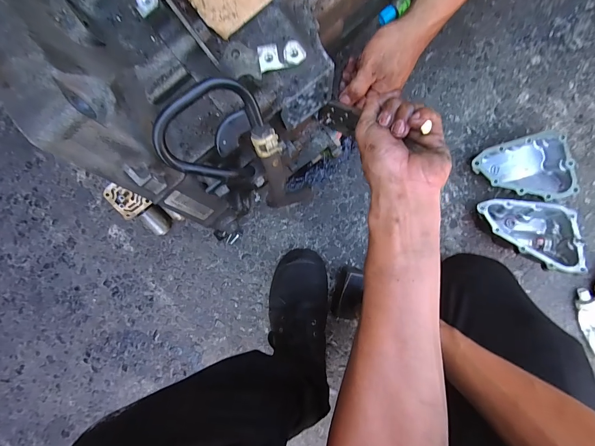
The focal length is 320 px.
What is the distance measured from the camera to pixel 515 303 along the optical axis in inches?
16.71

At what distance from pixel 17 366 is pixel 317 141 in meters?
0.783

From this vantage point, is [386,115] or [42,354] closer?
[386,115]

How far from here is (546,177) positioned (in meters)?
0.558

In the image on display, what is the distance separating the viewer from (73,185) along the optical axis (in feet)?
2.110

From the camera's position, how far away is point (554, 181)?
0.548 m

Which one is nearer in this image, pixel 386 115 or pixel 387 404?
pixel 387 404

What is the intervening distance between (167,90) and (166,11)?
0.054 meters

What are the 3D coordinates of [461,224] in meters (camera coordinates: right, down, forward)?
(0.304, 0.003, 0.588)

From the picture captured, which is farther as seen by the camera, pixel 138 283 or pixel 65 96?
pixel 138 283

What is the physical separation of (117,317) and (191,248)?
0.215 metres

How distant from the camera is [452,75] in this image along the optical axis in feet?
1.851

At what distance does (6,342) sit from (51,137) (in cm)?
71.8

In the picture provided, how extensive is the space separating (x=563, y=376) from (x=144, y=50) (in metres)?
0.530

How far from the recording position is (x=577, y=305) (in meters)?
0.572

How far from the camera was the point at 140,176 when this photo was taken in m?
0.243

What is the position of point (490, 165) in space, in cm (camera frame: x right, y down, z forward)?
(34.7, -10.3, 57.0)

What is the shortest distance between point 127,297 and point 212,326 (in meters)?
0.184

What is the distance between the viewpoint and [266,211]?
618 mm

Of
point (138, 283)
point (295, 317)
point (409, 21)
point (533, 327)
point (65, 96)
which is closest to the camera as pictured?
point (65, 96)

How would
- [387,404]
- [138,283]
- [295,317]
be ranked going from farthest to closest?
[138,283]
[295,317]
[387,404]

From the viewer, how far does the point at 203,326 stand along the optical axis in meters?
0.642

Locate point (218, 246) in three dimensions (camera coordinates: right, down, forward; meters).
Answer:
(-0.156, 0.046, 0.625)
